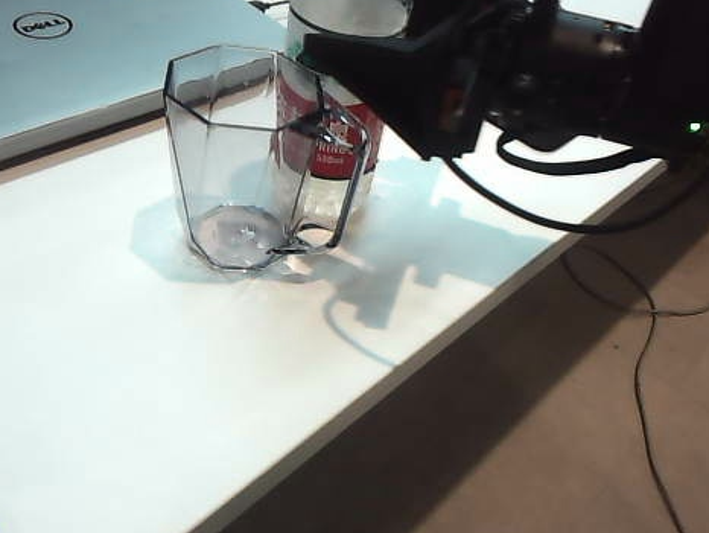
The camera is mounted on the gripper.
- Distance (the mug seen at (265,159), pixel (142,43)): 24.1 centimetres
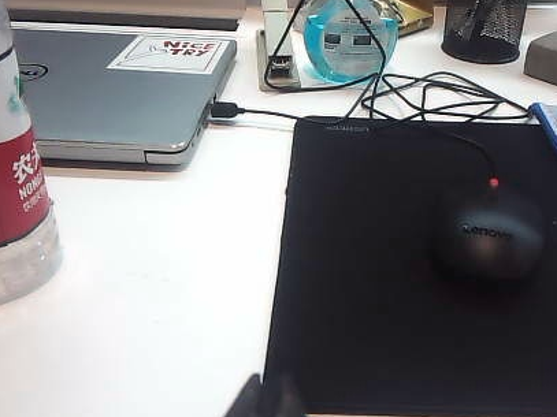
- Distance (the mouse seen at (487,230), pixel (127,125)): 26.6 centimetres
